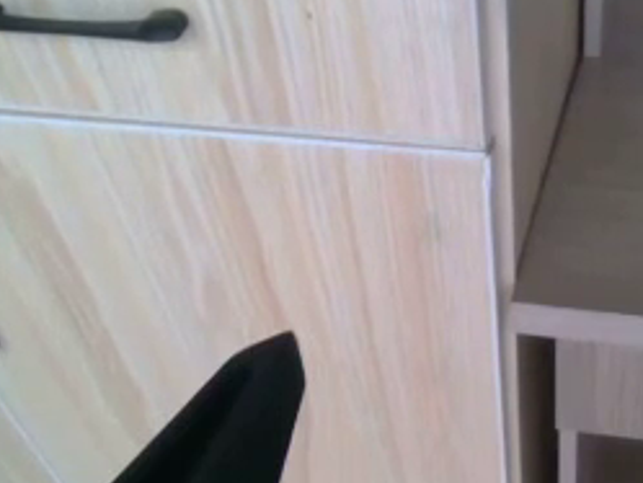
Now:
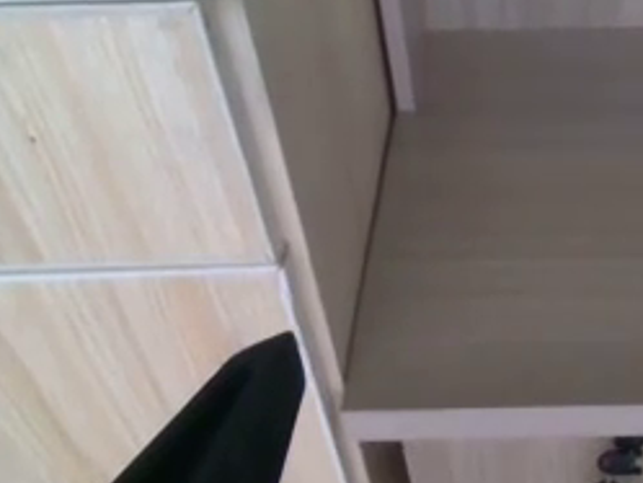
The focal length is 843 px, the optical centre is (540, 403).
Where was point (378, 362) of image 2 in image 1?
[547, 265]
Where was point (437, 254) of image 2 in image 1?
[608, 183]
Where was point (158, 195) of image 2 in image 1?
[400, 75]
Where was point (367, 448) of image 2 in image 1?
[523, 342]
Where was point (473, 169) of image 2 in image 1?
out of view
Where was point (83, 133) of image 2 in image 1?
[352, 12]
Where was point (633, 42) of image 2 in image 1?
out of view
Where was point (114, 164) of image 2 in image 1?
[370, 43]
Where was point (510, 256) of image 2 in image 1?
out of view
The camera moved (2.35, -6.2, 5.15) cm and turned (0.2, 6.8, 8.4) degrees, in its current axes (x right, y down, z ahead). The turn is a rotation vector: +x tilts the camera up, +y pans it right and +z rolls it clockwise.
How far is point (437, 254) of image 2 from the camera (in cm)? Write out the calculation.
Match in image 1: (608, 183)
Lens distortion: small
Without the rotation = (608, 183) rotated by (-0.2, -6.8, -8.4) degrees = (476, 186)
Parallax in y = 186 - 254 = -68 px
Pixels from centre = 186 - 403 = -217 px
Depth = (focal length * move down - pixels from centre * move ahead) / parallax = (843 * (-6.2) - (-217) * 5.15) / (-68) = (-5226.6 - (-1117.55)) / (-68) = -4109.05 / (-68) = 60.4 cm
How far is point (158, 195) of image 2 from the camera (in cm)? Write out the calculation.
Match in image 1: (400, 75)
Lens distortion: small
Without the rotation = (400, 75) rotated by (-0.2, -6.8, -8.4) degrees = (247, 100)
Parallax in y = 100 - 195 = -95 px
Pixels from centre = 100 - 403 = -303 px
Depth = (focal length * move down - pixels from centre * move ahead) / parallax = (843 * (-6.2) - (-303) * 5.15) / (-95) = (-5226.6 - (-1560.45)) / (-95) = -3666.15 / (-95) = 38.6 cm
